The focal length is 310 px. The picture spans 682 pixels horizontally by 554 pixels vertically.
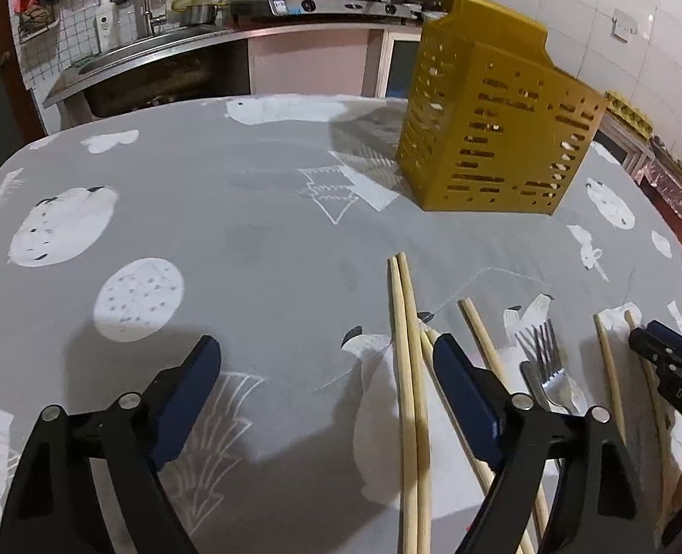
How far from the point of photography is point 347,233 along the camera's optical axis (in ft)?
0.640

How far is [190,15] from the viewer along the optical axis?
2.547 ft

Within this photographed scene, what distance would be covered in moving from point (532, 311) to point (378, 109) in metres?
0.250

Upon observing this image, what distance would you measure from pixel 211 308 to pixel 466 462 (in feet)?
0.497

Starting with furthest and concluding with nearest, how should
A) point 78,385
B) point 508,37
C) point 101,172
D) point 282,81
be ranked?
1. point 282,81
2. point 101,172
3. point 508,37
4. point 78,385

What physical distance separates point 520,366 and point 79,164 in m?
0.409

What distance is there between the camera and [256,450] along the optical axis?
11.6 centimetres

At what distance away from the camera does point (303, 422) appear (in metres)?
0.127

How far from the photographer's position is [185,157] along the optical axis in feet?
0.746

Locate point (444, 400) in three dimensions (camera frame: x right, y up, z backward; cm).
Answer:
(5.2, -6.1, -13.9)

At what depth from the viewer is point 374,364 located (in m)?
0.148

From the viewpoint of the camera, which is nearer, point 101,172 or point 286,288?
point 286,288

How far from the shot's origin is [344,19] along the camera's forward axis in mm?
839

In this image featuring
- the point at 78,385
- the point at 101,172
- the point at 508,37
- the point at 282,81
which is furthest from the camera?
the point at 282,81

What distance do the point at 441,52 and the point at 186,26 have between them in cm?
126.9

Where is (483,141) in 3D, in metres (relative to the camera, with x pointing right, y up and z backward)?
(0.097, 0.089, -0.176)

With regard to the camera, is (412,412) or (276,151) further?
(276,151)

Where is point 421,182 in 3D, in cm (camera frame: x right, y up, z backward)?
(6.1, 6.9, -21.6)

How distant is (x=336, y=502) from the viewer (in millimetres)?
106

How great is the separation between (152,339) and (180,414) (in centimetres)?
8.0

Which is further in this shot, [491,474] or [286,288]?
[286,288]

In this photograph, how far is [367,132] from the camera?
0.896ft

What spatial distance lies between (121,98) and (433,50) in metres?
0.893
